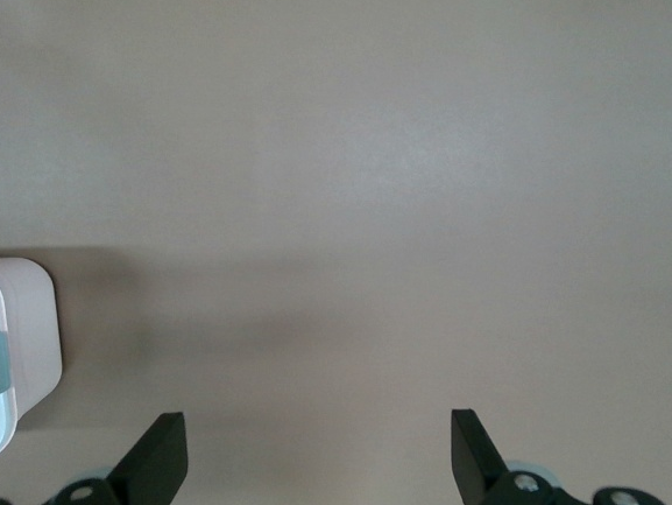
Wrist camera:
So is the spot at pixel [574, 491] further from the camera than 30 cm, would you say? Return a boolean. true
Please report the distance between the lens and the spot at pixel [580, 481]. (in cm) Estimated at 64.7 cm.
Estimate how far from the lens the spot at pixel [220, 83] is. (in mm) I'd say 589 mm.
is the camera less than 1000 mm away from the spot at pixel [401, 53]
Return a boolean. true
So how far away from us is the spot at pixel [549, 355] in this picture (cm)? That's 62.6 cm.
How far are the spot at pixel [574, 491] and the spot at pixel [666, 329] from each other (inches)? approx 10.7 in
